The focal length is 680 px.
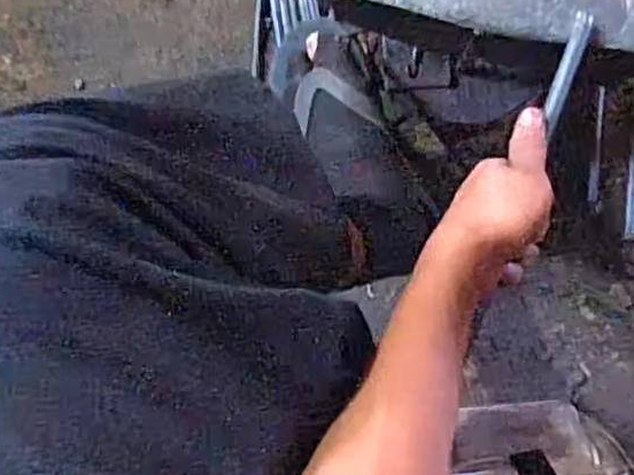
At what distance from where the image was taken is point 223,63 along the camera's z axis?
860mm

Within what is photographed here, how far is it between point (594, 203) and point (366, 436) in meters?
0.587

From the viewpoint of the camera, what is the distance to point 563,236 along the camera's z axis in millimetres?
804

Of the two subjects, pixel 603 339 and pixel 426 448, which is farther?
pixel 603 339

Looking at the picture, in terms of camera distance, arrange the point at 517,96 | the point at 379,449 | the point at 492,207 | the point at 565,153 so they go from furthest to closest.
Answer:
the point at 565,153
the point at 517,96
the point at 492,207
the point at 379,449

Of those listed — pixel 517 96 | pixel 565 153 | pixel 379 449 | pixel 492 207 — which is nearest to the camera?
pixel 379 449

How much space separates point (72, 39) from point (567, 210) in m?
0.671

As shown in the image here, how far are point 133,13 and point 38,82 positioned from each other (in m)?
0.155

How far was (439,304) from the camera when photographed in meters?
0.361

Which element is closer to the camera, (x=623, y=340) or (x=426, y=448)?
(x=426, y=448)

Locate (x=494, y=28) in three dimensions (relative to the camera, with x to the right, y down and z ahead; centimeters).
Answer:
(12.8, -15.2, 47.9)

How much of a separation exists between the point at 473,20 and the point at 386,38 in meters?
0.172

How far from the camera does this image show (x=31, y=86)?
894 millimetres

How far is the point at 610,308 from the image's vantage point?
2.631 ft

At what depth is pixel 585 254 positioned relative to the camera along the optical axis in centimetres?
80.3

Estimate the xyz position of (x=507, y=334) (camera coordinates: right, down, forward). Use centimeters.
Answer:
(22.9, 11.4, 82.7)

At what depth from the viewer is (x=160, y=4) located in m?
0.878

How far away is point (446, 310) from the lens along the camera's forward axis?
14.22 inches

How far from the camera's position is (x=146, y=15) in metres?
0.879

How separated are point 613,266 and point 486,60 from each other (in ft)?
1.068

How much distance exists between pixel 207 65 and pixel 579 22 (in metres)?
0.519

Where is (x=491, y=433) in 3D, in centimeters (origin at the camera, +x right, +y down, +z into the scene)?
(19.7, 21.7, 78.4)

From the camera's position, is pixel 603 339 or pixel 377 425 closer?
pixel 377 425
